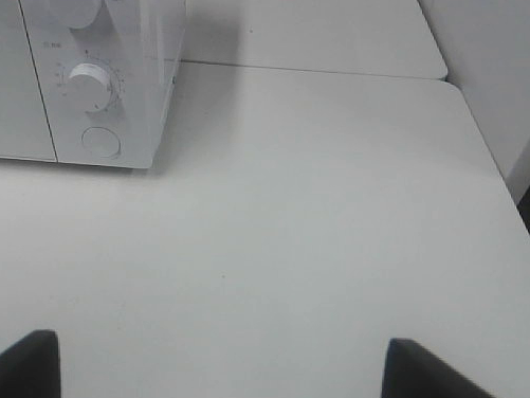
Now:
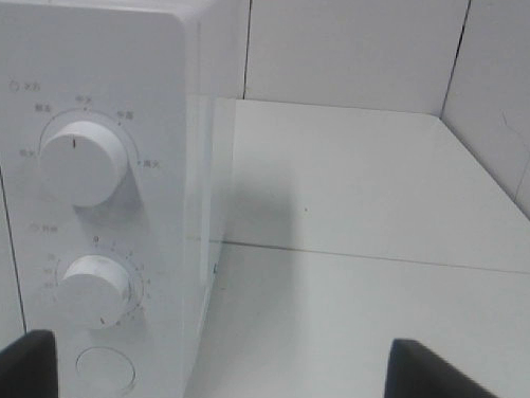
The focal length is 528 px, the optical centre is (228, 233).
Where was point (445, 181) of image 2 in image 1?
[375, 1]
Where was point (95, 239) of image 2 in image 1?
[86, 52]
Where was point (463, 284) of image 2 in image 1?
[363, 87]
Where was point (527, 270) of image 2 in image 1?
[415, 75]
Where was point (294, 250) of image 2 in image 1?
[237, 65]
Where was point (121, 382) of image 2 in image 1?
[111, 150]
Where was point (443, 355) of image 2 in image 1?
[333, 135]
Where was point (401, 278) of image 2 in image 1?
[317, 84]
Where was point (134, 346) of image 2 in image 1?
[118, 125]
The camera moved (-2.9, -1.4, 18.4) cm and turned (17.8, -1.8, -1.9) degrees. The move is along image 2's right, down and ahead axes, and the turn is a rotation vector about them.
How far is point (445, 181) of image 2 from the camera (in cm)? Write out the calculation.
In image 1: (375, 1)
Lens distortion: small
With the camera's turn undone = (375, 1) rotated by (-17.8, 1.8, 1.9) degrees = (385, 182)
Disparity in x = 385 - 445 = -60 px
Pixels from centre = 385 - 228 = 157 px
Depth = (focal length × move right - pixels from centre × move ahead) / disparity = (528 × (-2.9) - 157 × 18.4) / (-60) = (-1531.2 - 2888.8) / (-60) = -4420 / (-60) = 73.7 cm
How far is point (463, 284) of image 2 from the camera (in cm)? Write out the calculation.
In image 1: (363, 87)
Lens distortion: small
With the camera's turn undone = (363, 87) rotated by (-17.8, 1.8, 1.9) degrees = (378, 259)
Disparity in x = 378 - 463 = -85 px
Pixels from centre = 378 - 228 = 150 px
Depth = (focal length × move right - pixels from centre × move ahead) / disparity = (528 × (-2.9) - 150 × 18.4) / (-85) = (-1531.2 - 2760) / (-85) = -4291.2 / (-85) = 50.5 cm
